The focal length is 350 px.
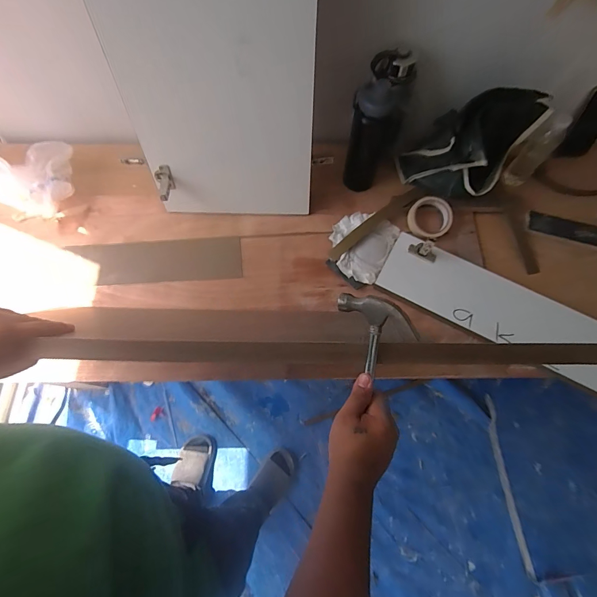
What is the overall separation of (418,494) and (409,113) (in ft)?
3.890

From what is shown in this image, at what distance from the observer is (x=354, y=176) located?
84.8cm

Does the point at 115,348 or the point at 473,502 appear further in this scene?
the point at 473,502

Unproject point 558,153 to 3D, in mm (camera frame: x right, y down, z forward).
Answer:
(695, -386, 931)

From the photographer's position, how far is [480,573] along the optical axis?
111.8cm

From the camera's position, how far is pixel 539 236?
0.826 metres

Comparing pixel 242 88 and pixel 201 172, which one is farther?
pixel 201 172

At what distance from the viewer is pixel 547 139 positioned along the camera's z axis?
766 mm

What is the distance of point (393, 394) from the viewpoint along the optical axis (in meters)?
1.303

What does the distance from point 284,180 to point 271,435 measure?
2.882 ft

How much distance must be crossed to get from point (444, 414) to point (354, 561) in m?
1.037

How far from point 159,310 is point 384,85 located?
63.1cm

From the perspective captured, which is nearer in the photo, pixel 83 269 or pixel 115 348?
pixel 115 348

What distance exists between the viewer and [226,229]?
84.0cm

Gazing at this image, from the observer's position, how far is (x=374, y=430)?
1.329ft

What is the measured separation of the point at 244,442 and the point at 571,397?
46.18 inches

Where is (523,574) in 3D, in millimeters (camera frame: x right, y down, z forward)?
(717, 882, 1113)

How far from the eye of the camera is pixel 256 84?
66.3 cm

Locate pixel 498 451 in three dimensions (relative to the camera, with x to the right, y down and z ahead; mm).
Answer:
(711, 544, 1237)

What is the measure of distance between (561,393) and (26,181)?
5.692 feet

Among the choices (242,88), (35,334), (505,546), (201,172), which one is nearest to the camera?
(35,334)

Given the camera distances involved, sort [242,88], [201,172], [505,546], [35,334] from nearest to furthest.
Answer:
[35,334]
[242,88]
[201,172]
[505,546]

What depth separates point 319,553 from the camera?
355 mm
